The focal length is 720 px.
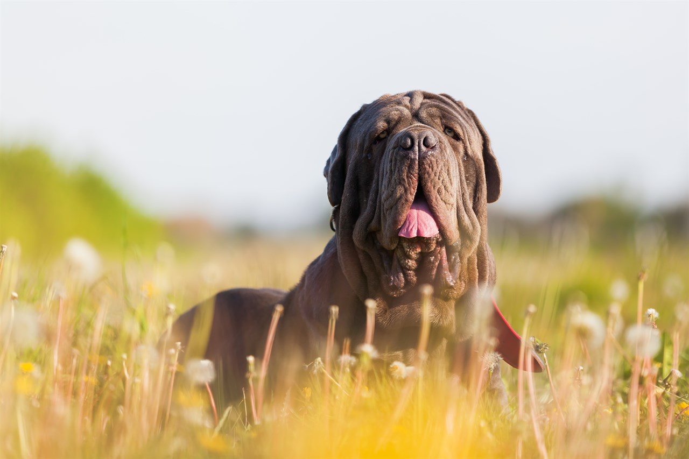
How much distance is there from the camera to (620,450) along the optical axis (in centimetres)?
246

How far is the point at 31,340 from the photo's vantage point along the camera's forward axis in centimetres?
225

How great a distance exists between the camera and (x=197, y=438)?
7.32ft

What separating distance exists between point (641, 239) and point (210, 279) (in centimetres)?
487

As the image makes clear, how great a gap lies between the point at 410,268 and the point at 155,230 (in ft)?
49.4

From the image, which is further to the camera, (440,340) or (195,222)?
(195,222)

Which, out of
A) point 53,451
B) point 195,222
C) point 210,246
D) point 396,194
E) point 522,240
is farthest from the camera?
point 195,222

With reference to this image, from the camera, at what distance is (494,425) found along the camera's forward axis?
265 cm

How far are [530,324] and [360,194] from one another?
1.78 m

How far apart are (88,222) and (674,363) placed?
13.5 metres

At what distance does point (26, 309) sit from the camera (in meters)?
2.70

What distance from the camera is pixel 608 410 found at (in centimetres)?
292

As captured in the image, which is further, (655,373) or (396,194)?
(396,194)

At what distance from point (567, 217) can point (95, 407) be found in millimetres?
25211

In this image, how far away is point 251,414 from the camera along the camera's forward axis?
3418 millimetres

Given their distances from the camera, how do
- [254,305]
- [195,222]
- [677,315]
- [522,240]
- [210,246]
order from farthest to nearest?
[195,222] > [522,240] > [210,246] > [254,305] > [677,315]

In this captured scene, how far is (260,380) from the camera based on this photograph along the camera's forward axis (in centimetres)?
234

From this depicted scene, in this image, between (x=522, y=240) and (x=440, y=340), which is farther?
(x=522, y=240)

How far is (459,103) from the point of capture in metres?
3.77

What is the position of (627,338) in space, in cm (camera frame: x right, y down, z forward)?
(97, 37, 245)

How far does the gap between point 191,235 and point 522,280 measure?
71.4 feet

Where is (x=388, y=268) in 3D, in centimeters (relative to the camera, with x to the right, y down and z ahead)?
(21, 18, 336)

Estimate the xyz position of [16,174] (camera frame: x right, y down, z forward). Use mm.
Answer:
(-5851, -981, 12797)
